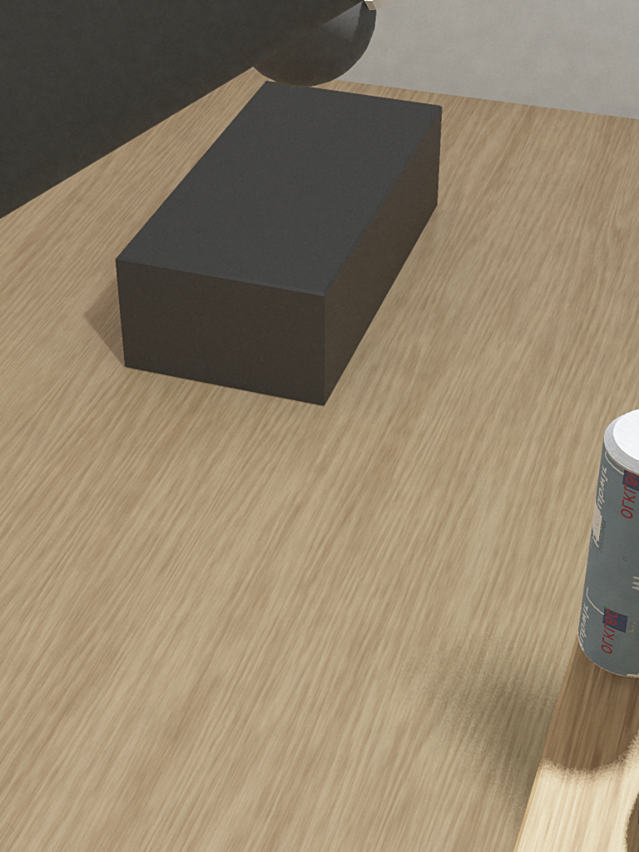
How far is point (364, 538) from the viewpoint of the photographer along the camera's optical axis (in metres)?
2.296

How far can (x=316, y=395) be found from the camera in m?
2.542

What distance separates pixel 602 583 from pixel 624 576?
0.016m

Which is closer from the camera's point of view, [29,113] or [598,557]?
[29,113]

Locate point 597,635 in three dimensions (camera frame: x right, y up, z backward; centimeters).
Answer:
(13.7, -10.3, -79.1)

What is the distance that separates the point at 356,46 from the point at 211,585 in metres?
1.496

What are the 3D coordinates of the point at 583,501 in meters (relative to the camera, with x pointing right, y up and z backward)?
(0.389, -0.111, -2.363)

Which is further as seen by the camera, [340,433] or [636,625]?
[340,433]

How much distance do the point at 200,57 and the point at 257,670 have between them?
1.838 m

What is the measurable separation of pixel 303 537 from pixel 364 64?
152.5 cm

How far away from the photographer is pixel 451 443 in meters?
2.474

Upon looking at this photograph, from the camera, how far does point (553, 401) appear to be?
100.92 inches

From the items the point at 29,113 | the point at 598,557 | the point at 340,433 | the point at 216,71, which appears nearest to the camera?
the point at 29,113

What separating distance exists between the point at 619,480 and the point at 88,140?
0.484m

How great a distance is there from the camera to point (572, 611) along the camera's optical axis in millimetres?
2176

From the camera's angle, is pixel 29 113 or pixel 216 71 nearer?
pixel 29 113

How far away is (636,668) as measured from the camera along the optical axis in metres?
0.791

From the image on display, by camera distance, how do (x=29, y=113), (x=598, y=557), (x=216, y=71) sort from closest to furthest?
(x=29, y=113) < (x=216, y=71) < (x=598, y=557)

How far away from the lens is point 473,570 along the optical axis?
88.25 inches

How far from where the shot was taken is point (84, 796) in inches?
75.56

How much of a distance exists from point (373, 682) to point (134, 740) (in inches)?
12.43

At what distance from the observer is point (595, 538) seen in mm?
768

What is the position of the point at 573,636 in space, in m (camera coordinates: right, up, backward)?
(0.338, -0.281, -2.136)
